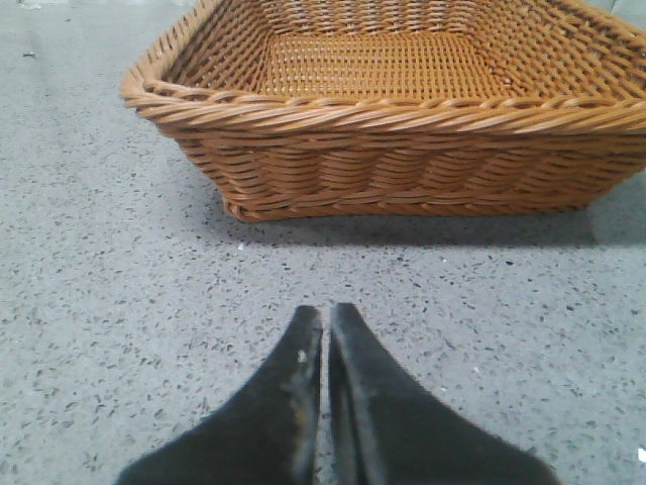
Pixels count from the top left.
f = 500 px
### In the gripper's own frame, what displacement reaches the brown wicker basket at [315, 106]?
0.1 centimeters to the left; 4.9 centimeters up; 7.9 centimeters forward

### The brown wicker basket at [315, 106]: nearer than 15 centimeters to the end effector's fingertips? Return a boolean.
True

